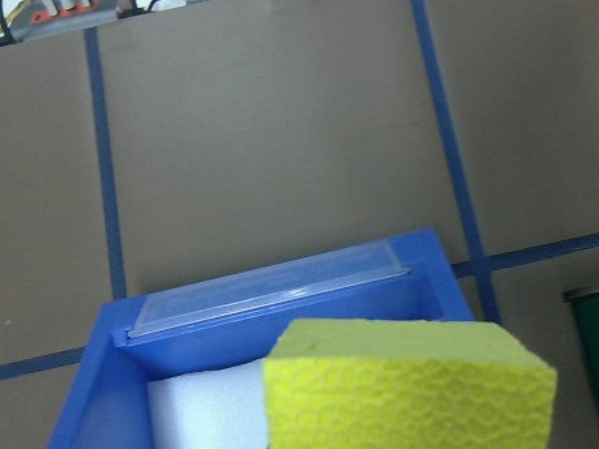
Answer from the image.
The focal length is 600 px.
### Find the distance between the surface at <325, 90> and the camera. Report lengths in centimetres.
43.6 cm

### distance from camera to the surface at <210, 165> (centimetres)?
43.4 cm

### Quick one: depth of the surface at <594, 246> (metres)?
0.382 m

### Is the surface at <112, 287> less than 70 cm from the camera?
Yes

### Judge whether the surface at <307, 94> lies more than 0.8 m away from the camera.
No

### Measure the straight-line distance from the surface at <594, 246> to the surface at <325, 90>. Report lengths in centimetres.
21.3 cm

